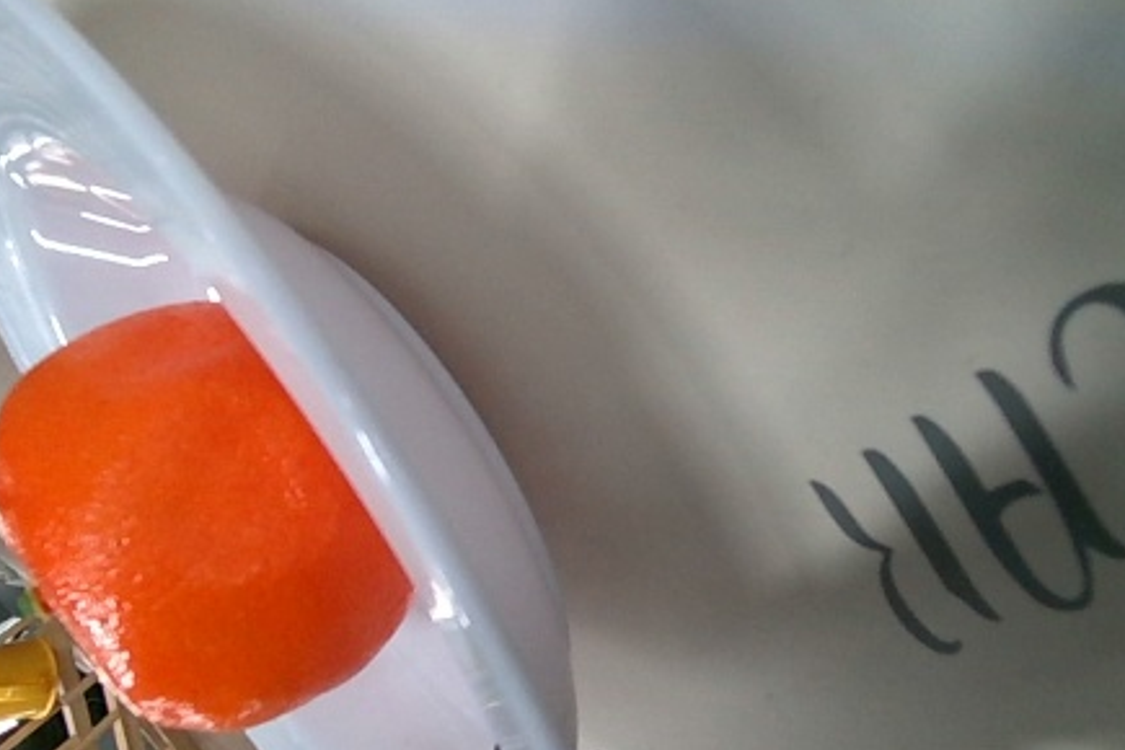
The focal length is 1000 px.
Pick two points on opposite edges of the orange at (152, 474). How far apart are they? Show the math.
True size: about 6.6 cm
Endpoints: (68, 344), (300, 702)
Size in the image = sqrt((300 - 68)^2 + (702 - 344)^2) = 427 px
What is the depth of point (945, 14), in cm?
8.3
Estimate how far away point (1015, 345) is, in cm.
9.9
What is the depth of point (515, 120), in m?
0.125
